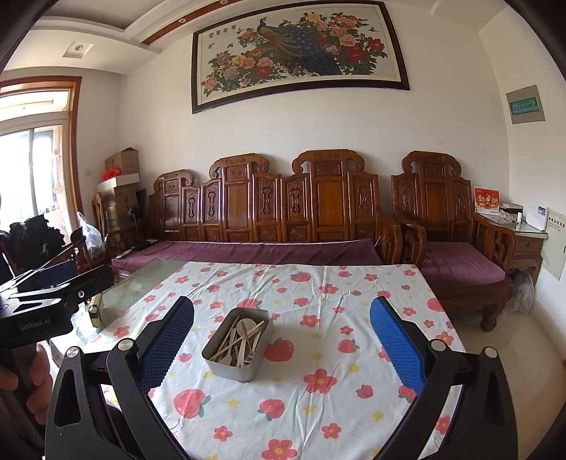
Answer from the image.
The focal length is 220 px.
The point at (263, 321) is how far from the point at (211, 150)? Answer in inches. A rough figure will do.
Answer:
approx 63 in
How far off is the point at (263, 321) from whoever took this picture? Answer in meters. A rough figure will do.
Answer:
Approximately 0.57 m.
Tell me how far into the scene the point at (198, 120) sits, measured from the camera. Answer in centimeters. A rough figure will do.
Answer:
Close to 163 cm.
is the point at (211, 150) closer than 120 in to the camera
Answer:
Yes.
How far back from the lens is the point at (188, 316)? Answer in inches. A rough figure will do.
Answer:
That's 4 in.
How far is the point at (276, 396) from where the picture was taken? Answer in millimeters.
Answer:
Roughly 359 mm from the viewpoint.
